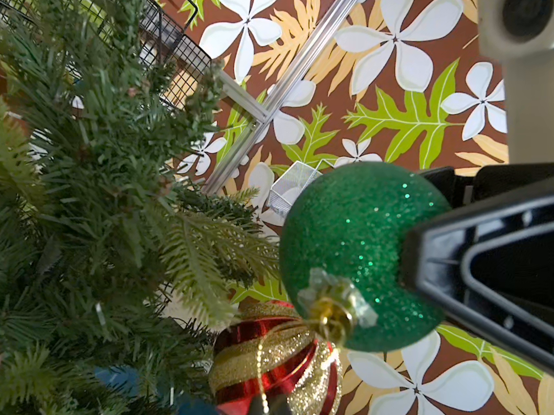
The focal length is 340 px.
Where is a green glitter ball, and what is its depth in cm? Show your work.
Location: (353, 215)
Opposite edges: (357, 349), (368, 163)
Size in the image = sqrt((368 - 357)^2 + (349 - 163)^2) = 186 px
Physical size: about 5.0 cm
Depth = focal length * physical size / size in the image = 340 * 5.0 / 186 = 9.1 cm
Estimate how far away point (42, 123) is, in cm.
16.2
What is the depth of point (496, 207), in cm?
8.5
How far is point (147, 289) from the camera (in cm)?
15.3
